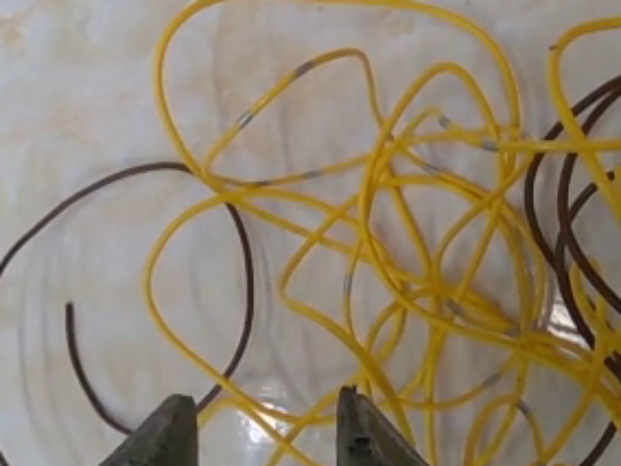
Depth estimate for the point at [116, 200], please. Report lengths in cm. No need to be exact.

It's 24 cm away.

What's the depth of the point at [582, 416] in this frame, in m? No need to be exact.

It's roughly 0.17 m from the lens.

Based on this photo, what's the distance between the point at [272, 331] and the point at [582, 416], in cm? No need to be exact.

Estimated: 8 cm.

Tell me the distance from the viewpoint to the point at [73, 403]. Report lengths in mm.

Looks like 241 mm.

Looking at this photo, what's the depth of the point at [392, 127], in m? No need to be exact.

Estimated at 0.20 m.

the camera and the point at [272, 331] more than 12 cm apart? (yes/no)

yes

